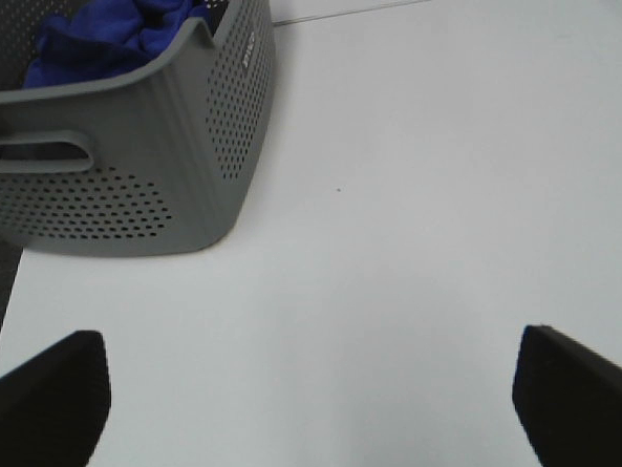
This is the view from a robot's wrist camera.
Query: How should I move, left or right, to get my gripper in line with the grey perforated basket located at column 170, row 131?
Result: Left
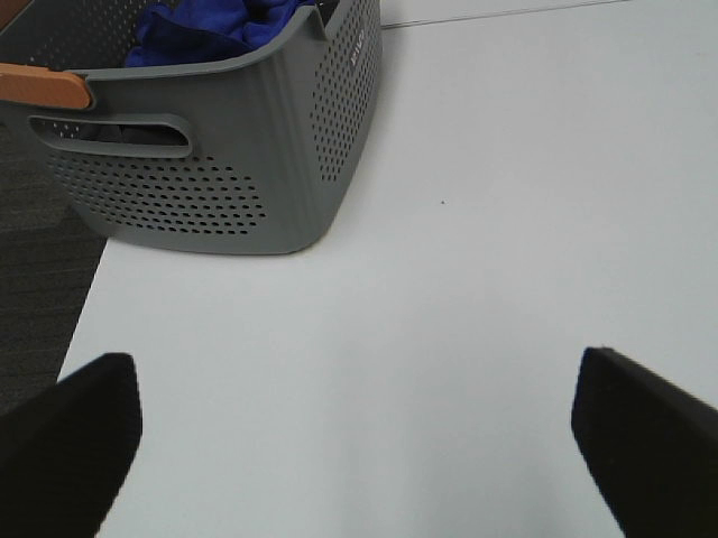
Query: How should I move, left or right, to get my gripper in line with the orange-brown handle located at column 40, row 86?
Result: Left
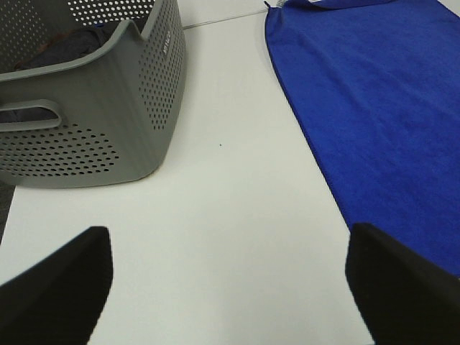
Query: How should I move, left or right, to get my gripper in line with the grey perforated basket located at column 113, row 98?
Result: Left
